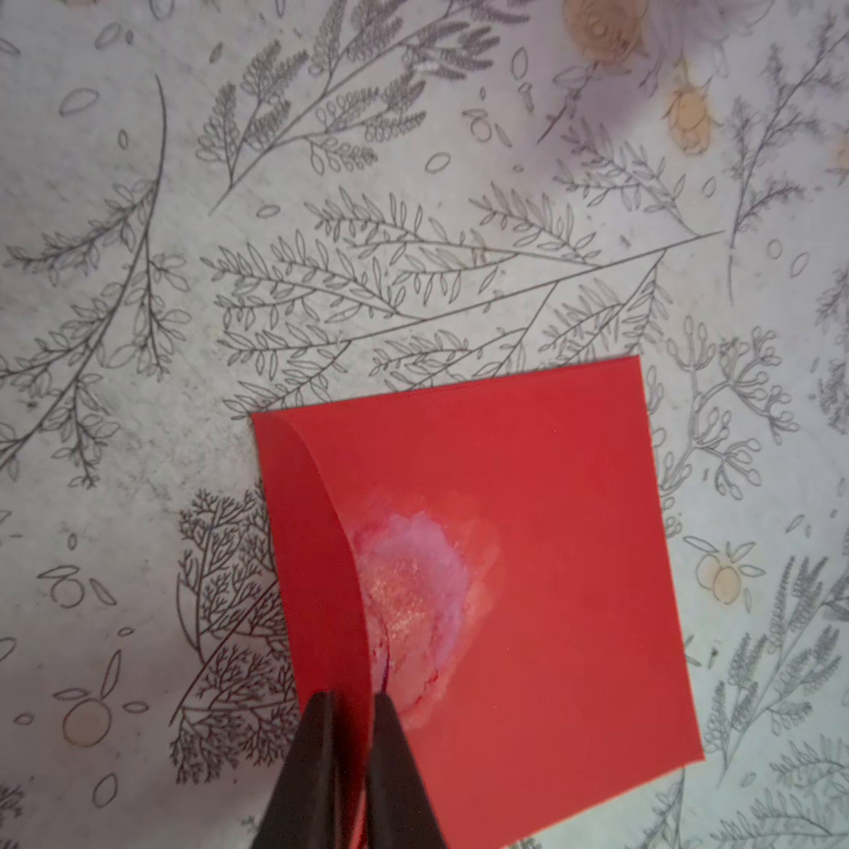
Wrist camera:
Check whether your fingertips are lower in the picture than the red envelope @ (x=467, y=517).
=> Yes.
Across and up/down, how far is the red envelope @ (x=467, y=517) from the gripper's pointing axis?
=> Right: 1.0 inches, then up: 0.9 inches.
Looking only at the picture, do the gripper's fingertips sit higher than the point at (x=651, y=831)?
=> Yes.
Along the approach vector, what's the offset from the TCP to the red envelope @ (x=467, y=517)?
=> 1.2 inches.
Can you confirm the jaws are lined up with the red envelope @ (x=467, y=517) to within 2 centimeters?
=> No.
